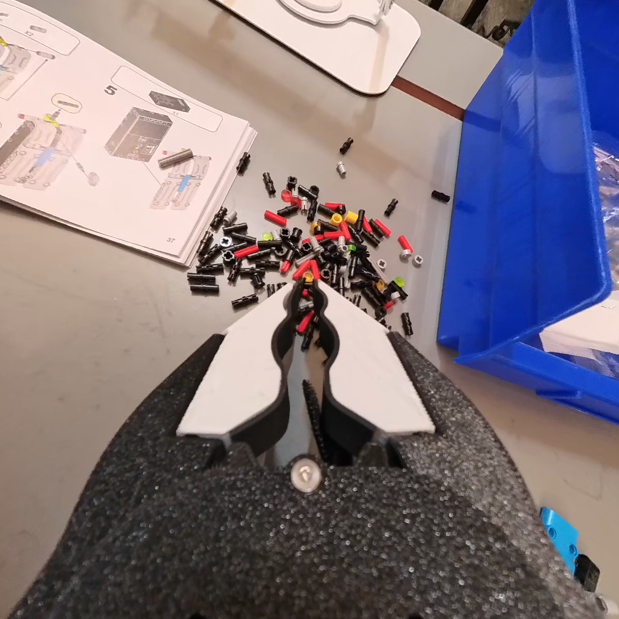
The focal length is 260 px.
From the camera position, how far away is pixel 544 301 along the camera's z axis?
111 millimetres

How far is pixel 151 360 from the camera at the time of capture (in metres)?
0.141

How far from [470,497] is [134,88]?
27.6 centimetres

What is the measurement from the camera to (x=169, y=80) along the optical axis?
19.8 cm

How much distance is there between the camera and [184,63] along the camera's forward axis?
206mm

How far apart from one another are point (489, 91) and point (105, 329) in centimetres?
35.5

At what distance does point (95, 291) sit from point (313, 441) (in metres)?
0.148

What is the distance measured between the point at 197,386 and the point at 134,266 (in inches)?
4.58

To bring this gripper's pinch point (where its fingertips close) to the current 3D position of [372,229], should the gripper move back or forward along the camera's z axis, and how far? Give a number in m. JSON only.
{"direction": "forward", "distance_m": 0.049}

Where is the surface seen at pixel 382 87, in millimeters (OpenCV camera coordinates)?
(71, -214, 251)

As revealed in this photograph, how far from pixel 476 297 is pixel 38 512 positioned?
9.61 inches

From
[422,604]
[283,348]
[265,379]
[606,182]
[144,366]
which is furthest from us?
[606,182]

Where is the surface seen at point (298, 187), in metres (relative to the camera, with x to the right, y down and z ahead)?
(-0.009, -0.091, 0.193)

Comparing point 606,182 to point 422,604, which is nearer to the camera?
point 422,604

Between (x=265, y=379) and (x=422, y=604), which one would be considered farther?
(x=265, y=379)

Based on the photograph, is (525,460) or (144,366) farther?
(525,460)

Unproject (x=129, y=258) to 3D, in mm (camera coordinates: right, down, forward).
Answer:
(-107, -30, 154)

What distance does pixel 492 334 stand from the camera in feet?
0.444

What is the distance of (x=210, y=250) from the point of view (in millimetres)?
162

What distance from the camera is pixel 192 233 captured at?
0.531ft

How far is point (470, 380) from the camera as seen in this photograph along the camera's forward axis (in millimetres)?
185

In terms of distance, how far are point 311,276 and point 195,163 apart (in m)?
0.112

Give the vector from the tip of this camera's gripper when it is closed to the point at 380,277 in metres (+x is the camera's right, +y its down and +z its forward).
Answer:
(0.052, -0.008, 0.036)

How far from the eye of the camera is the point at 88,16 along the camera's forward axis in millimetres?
196

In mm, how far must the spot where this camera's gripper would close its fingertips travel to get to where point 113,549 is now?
126

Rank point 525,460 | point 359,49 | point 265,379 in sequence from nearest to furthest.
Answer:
point 265,379 → point 525,460 → point 359,49

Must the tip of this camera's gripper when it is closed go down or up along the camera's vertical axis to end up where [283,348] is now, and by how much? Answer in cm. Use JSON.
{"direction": "down", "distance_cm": 3.1}
